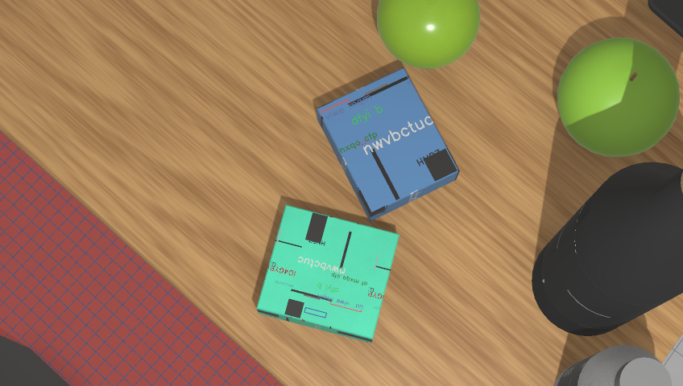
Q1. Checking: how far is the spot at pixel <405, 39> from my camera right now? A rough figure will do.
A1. 81 centimetres

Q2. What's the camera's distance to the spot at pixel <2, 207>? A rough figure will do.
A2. 176 centimetres

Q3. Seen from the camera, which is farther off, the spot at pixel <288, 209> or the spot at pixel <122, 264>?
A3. the spot at pixel <122, 264>

